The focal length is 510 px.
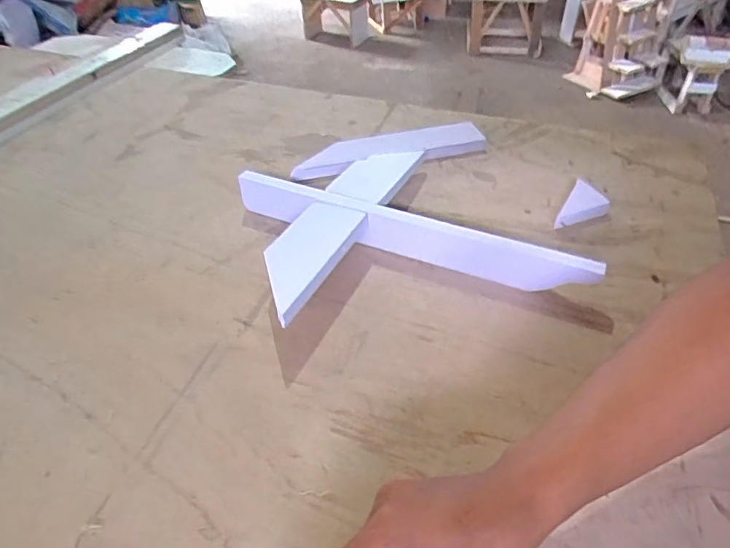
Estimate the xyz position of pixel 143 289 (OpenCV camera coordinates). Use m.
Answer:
(-0.250, 0.018, 0.570)

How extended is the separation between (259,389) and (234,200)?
32.5 centimetres

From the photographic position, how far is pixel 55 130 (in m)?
0.85

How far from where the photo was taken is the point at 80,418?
17.83 inches

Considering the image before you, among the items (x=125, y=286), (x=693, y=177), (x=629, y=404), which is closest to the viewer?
(x=629, y=404)

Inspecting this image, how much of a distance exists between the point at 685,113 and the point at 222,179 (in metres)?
2.28

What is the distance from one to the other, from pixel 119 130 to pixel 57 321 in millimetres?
439

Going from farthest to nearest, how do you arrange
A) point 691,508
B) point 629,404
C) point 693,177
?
1. point 693,177
2. point 691,508
3. point 629,404

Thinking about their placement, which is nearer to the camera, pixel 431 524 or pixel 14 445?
pixel 431 524

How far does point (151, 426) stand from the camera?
0.44 metres

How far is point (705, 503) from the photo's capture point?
1.275 ft

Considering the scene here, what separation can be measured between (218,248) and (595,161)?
554 mm

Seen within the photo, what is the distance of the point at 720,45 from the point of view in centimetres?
218.1

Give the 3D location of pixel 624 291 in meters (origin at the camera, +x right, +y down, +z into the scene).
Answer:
(0.280, 0.019, 0.547)

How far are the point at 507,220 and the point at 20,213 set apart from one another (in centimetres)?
65.2

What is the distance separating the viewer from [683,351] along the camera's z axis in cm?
33.8

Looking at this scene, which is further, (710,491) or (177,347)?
(177,347)

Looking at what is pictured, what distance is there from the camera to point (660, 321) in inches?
14.29

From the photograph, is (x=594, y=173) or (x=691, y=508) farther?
(x=594, y=173)

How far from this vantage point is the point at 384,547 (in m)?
0.30

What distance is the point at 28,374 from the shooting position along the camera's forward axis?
0.49 m

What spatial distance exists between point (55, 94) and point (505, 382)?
91.2 centimetres

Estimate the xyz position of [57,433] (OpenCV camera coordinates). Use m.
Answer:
(-0.270, 0.140, 0.444)
